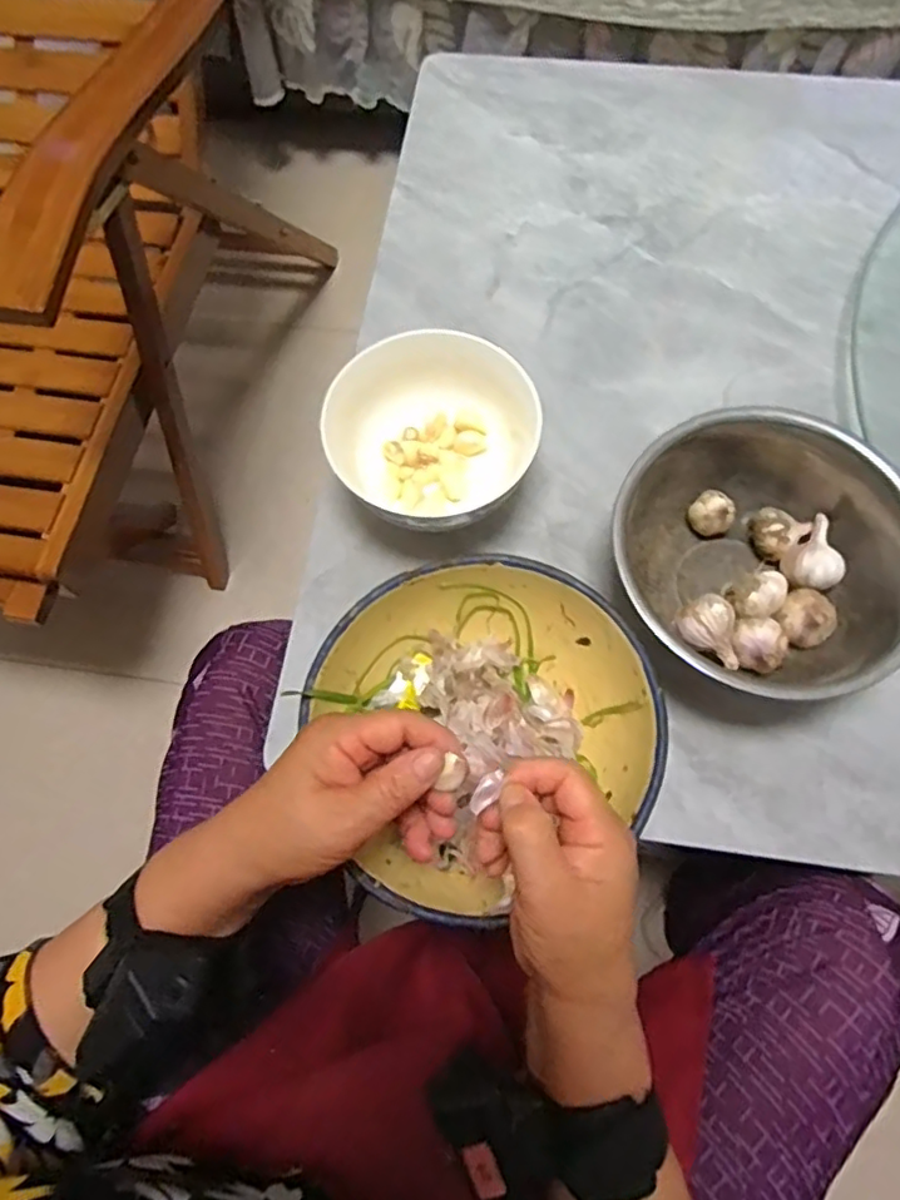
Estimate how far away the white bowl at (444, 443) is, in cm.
48.1
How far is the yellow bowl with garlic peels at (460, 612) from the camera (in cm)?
41.2
